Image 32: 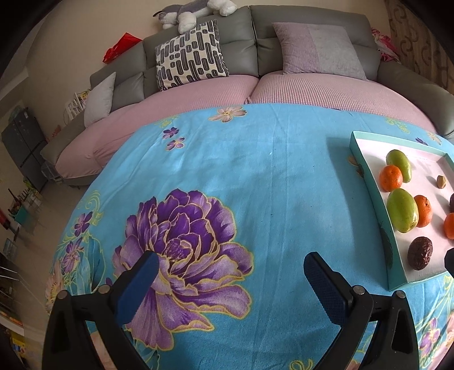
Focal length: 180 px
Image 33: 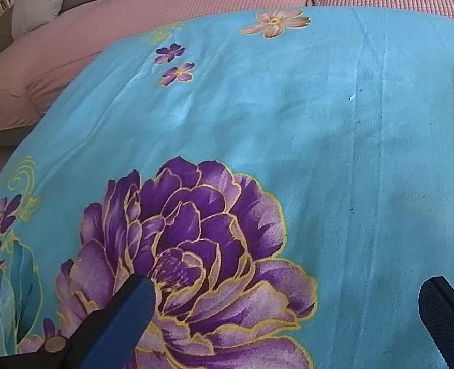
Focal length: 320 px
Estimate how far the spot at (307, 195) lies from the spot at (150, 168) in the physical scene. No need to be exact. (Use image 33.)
123 millimeters.
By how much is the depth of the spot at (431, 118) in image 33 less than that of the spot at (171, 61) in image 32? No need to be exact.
448 millimeters.
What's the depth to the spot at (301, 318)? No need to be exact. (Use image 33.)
144 millimeters.
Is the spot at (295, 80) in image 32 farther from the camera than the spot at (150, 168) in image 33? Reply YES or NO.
YES.
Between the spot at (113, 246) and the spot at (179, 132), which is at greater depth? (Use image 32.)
The spot at (179, 132).
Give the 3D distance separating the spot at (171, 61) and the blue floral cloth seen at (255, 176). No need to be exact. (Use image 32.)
869 millimeters.
